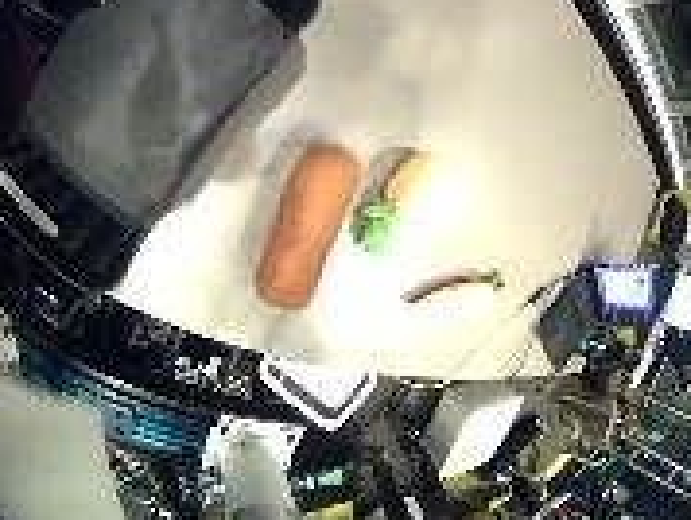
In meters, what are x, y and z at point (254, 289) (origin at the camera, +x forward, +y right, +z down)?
(0.425, -0.131, 0.045)

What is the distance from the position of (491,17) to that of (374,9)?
0.761ft

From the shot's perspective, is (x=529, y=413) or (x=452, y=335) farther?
(x=529, y=413)

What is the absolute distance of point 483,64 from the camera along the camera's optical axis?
1.250 ft

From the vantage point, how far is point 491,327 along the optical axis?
2.080 feet

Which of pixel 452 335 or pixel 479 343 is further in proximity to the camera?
pixel 479 343

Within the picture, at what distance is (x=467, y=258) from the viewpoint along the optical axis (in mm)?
529

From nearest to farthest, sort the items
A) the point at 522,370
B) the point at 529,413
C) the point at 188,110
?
the point at 188,110 → the point at 522,370 → the point at 529,413

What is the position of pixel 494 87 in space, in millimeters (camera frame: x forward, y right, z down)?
(405, 260, -298)

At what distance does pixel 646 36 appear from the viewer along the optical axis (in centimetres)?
91.9

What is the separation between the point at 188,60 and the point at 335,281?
36.5cm

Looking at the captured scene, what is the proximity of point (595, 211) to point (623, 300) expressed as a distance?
1.095ft

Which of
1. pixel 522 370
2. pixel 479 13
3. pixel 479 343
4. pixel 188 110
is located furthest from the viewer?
pixel 522 370

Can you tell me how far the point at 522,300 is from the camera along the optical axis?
641 millimetres

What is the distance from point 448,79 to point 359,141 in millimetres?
185

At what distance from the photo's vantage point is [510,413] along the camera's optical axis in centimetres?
155.8

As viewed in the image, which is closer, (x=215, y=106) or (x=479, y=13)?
(x=215, y=106)

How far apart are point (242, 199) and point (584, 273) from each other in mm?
894

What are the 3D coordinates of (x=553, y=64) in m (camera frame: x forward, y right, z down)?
(0.414, 0.433, -0.397)

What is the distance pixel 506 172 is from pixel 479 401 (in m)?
1.50

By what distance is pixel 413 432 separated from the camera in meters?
1.47

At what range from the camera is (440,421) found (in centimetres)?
164.2

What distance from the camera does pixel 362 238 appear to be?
42.1 centimetres
